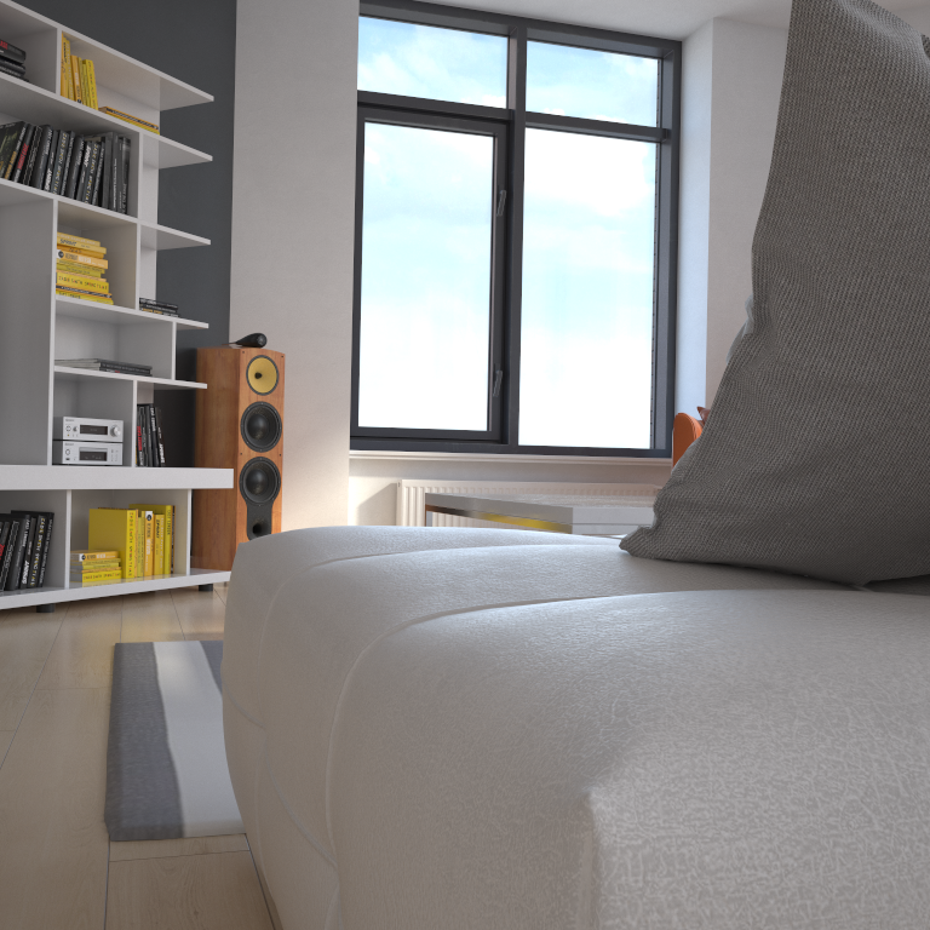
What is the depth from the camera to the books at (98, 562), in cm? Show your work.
Edges: (70, 564), (120, 560)
Physical span across the view: about 18.6 cm
Apparent span = sqrt((120 - 70)^2 + (564 - 560)^2) = 50 px
Focal length: about 1070 px
Distance = focal length * physical span / apparent span = 1070 * 18.6 / 50 = 398.0 cm
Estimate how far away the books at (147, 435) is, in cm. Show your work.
Edges: (145, 403), (150, 466)
Physical span across the view: about 25.3 cm
Apparent span = sqrt((150 - 145)^2 + (466 - 403)^2) = 63 px
Distance = focal length * physical span / apparent span = 1070 * 25.3 / 63 = 429.7 cm
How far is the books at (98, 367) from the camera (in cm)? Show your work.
Edges: (55, 360), (151, 372)
Physical span across the view: about 37.7 cm
Apparent span = sqrt((151 - 55)^2 + (372 - 360)^2) = 97 px
Distance = focal length * physical span / apparent span = 1070 * 37.7 / 97 = 415.9 cm
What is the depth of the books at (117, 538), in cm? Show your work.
Edges: (124, 509), (124, 577)
Physical span across the view: about 26.5 cm
Apparent span = 577 - 509 = 68 px
Distance = focal length * physical span / apparent span = 1070 * 26.5 / 68 = 417.0 cm
